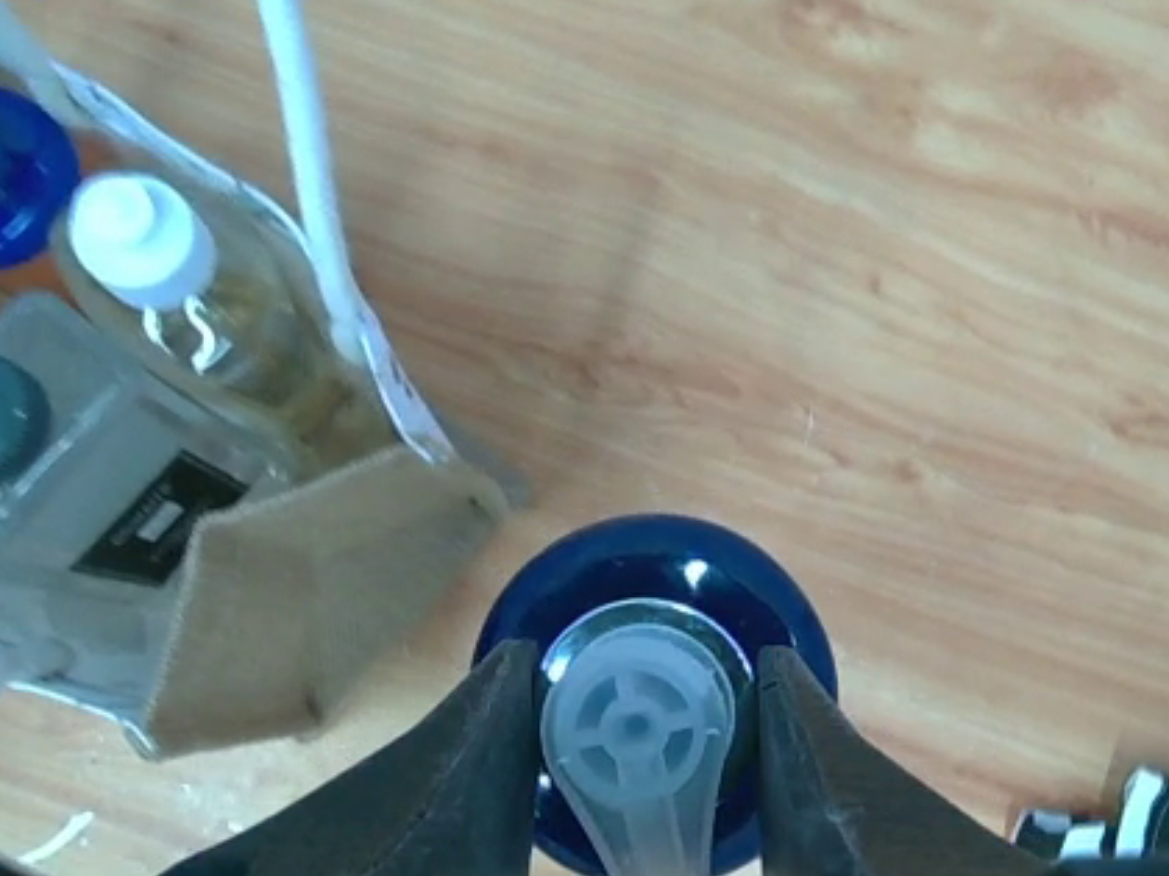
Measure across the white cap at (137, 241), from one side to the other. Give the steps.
True span ≈ 3.0 cm
Edges: (98, 281), (182, 197)
Span in pixels = √((182 - 98)² + (281 - 197)²) = 119 px
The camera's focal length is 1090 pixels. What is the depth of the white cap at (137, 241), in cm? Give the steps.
Distance = focal length × true span / span in pixels = 1090 × 3.0 / 119 = 27.5 cm
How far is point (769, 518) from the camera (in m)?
0.462
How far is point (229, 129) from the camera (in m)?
0.461
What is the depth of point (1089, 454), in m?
0.472
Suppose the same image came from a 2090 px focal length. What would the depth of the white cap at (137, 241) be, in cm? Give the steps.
Distance = focal length × true span / span in pixels = 2090 × 3.0 / 119 = 52.7 cm
